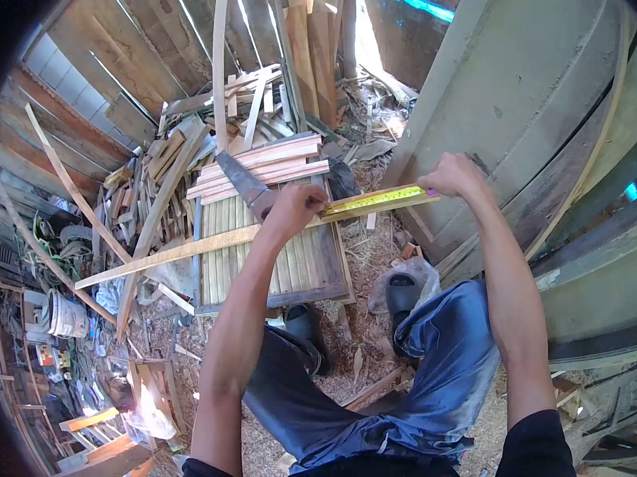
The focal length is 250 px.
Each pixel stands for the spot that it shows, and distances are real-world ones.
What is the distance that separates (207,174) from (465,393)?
2.401 ft

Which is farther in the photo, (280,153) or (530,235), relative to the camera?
(280,153)

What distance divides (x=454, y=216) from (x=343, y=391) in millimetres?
637

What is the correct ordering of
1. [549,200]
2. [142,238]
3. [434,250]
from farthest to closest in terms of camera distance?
[142,238] > [434,250] > [549,200]

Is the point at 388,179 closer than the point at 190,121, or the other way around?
the point at 388,179

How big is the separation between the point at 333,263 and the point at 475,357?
290 mm

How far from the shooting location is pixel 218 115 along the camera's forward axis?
68.4cm

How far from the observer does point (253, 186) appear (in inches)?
20.42

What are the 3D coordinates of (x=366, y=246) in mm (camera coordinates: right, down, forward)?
(160, 26, 814)

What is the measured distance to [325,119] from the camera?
0.932 metres

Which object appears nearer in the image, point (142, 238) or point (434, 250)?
point (434, 250)

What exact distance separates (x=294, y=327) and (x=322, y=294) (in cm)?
35.9

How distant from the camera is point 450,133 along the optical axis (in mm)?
488

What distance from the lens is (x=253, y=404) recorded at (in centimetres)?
32.1

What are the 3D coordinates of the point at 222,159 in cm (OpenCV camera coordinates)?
(-25.6, -20.9, 58.8)

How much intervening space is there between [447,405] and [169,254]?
0.684 meters

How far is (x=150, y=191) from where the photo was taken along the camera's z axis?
904 mm

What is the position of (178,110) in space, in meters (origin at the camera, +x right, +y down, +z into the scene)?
(-0.678, -0.604, 0.900)

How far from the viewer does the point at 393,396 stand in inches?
18.00

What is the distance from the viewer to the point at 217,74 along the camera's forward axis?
0.584 meters

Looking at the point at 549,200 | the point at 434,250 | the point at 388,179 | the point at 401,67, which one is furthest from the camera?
the point at 401,67

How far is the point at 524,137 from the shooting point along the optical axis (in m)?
0.315

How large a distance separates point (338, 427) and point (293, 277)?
0.303 m
